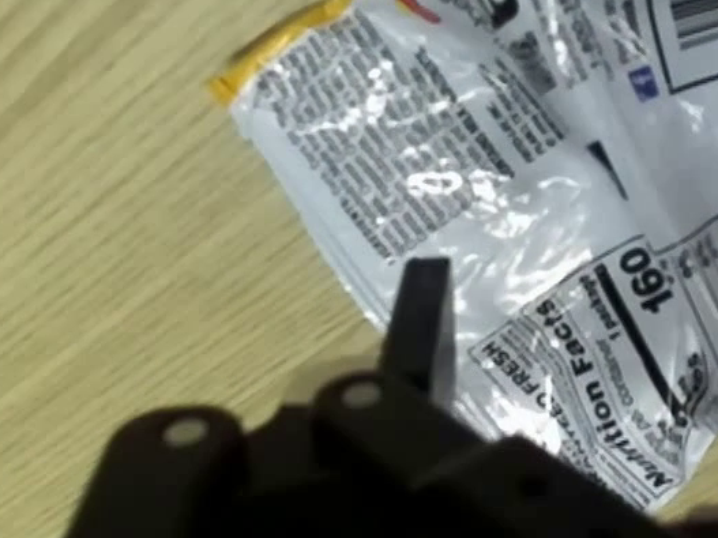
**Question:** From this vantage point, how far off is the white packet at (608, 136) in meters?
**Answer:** Approximately 0.181 metres.

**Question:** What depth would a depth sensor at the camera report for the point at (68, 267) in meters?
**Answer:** Approximately 0.236 metres.

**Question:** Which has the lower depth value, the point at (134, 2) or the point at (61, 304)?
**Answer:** The point at (134, 2).

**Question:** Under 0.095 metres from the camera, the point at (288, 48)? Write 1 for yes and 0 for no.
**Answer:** 0

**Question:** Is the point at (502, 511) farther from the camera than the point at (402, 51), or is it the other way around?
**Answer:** The point at (402, 51).

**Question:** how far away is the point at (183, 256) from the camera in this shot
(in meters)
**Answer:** Approximately 0.227 metres.

